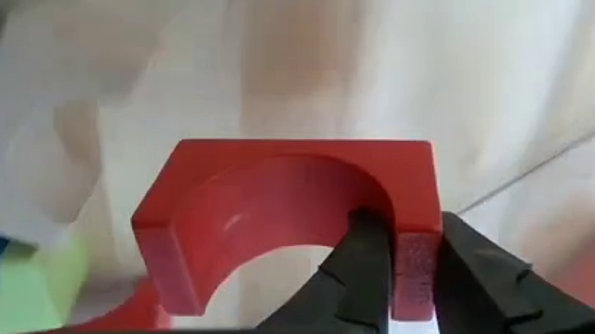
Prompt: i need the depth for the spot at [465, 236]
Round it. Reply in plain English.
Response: Seen from the camera, the spot at [465, 236] lies at a depth of 9 cm.

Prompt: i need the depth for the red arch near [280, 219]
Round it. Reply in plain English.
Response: Seen from the camera, the red arch near [280, 219] lies at a depth of 12 cm.

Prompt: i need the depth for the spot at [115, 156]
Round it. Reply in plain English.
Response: Seen from the camera, the spot at [115, 156] lies at a depth of 16 cm.

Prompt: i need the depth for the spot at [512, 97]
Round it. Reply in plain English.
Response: Seen from the camera, the spot at [512, 97] lies at a depth of 16 cm.

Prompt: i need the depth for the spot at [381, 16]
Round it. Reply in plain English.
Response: Seen from the camera, the spot at [381, 16] lies at a depth of 14 cm.

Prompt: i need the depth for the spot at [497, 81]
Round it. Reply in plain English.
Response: Seen from the camera, the spot at [497, 81] lies at a depth of 16 cm.

